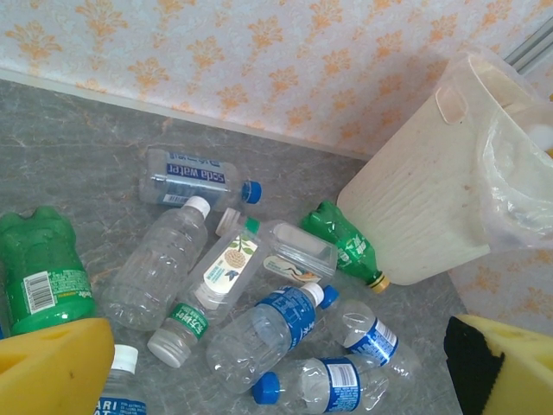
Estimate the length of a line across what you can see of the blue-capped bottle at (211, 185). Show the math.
Actual size ≈ 16.2 cm
Endpoints: (141, 173), (260, 195)
Size in the image = √((260 − 141)² + (195 − 173)²) = 121 px
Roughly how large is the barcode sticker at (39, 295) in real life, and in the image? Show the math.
Actual size ≈ 2.9 cm
Endpoints: (34, 274), (43, 309)
Size in the image = √((43 − 34)² + (309 − 274)²) = 36 px
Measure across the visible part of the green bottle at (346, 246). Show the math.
Actual size ≈ 15.9 cm
Endpoints: (314, 211), (385, 289)
Size in the image = √((385 − 314)² + (289 − 211)²) = 105 px
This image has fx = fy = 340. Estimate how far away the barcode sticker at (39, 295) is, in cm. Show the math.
Depth = focal length × actual size / size in the image = 340 × 2.9 / 36 = 27.4 cm
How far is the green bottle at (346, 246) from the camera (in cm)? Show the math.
Depth = focal length × actual size / size in the image = 340 × 15.9 / 105 = 51.5 cm
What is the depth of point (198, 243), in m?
0.377
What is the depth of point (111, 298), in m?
0.309
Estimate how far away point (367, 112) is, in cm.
71.1
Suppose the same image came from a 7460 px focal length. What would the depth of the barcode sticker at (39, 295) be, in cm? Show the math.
Depth = focal length × actual size / size in the image = 7460 × 2.9 / 36 = 600.9 cm
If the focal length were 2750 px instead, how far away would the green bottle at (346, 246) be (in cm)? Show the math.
Depth = focal length × actual size / size in the image = 2750 × 15.9 / 105 = 416.4 cm
